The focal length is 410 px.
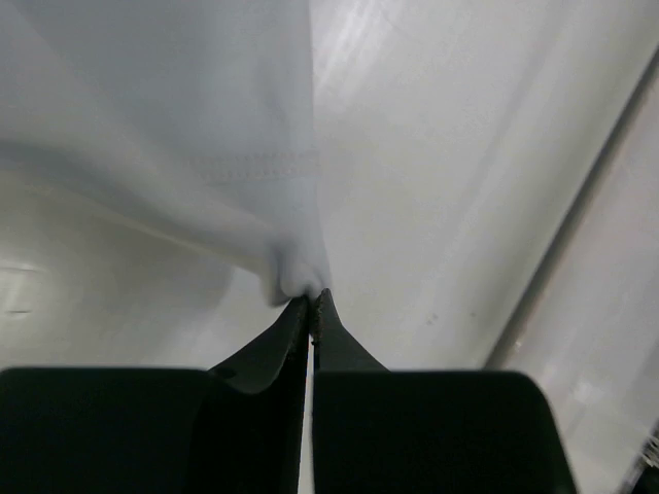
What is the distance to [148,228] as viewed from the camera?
153 mm

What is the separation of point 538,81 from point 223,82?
0.192m

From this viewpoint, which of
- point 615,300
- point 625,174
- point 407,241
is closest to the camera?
point 407,241

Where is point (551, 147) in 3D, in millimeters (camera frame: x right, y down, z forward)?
(149, -69, 270)

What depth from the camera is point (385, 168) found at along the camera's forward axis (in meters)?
0.203

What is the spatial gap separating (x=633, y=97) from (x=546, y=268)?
5.59 inches

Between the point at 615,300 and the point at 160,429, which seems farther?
the point at 615,300

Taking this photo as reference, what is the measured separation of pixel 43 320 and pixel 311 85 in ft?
0.451

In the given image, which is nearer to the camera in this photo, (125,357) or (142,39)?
(142,39)

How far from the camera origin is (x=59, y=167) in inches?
5.23

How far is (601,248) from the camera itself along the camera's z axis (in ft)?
1.129

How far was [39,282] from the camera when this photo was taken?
0.141 m

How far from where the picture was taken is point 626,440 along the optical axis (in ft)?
1.902

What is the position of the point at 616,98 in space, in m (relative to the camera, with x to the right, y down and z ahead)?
(0.208, -0.111, 0.290)

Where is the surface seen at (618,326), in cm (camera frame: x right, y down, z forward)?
(30.5, 8.0, 42.2)

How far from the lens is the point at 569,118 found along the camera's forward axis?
27.0 cm

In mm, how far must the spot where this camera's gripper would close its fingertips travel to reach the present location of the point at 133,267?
71

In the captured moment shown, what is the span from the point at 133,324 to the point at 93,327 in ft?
0.047

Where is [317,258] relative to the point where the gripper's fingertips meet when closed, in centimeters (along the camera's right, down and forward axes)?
(0.0, -1.3, 4.5)

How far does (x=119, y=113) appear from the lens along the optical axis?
0.458ft

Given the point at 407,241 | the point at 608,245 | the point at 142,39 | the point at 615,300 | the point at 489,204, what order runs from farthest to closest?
the point at 615,300, the point at 608,245, the point at 489,204, the point at 407,241, the point at 142,39

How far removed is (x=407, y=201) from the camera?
218mm

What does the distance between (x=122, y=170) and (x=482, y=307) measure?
24.3 cm

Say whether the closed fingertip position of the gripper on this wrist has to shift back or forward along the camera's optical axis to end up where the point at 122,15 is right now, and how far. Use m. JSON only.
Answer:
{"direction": "back", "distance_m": 0.021}

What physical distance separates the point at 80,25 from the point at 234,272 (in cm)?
10.2

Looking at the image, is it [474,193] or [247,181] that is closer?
[247,181]

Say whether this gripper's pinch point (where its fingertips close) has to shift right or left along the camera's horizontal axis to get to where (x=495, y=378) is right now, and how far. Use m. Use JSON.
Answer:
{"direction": "right", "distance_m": 0.020}
